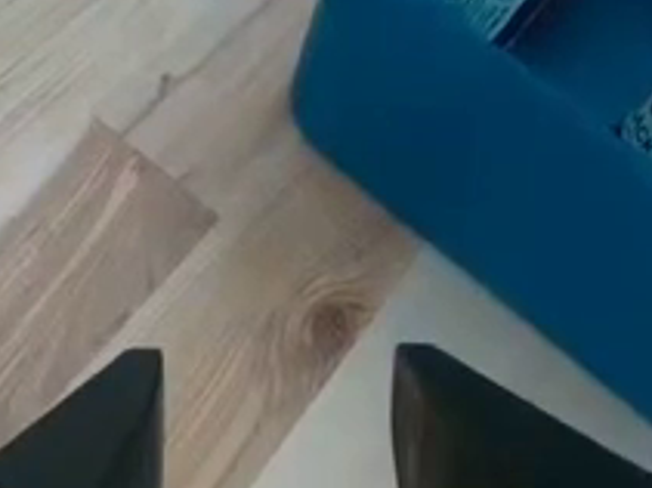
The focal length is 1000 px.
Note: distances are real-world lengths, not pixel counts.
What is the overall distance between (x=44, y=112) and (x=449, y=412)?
0.593ft

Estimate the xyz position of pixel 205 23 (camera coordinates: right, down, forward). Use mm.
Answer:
(-34, -62, 278)

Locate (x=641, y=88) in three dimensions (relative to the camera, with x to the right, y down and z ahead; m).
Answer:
(0.098, -0.049, 0.330)

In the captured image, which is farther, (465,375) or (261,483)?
(261,483)

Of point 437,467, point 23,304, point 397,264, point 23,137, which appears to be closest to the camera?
point 437,467

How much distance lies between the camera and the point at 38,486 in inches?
2.79

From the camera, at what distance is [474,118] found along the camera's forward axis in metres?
0.23

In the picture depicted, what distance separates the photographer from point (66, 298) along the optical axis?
223 millimetres

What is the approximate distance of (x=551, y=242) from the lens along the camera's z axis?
24.7 centimetres

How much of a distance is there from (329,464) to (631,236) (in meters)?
0.09

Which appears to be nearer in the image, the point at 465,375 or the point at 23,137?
the point at 465,375

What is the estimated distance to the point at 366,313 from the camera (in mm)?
251

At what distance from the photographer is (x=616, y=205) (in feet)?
0.76

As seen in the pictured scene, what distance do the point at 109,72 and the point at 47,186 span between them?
0.04 metres

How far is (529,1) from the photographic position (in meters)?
0.26

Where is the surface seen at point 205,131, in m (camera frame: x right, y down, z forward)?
(-0.032, -0.029, 0.260)

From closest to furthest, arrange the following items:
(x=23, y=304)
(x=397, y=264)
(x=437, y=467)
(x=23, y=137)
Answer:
(x=437, y=467), (x=23, y=304), (x=23, y=137), (x=397, y=264)

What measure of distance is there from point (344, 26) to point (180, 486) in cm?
11.1

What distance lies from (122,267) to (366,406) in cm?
6.6

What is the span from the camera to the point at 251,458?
0.22 metres

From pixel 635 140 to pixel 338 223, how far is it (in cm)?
8.4

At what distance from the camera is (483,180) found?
0.25 metres
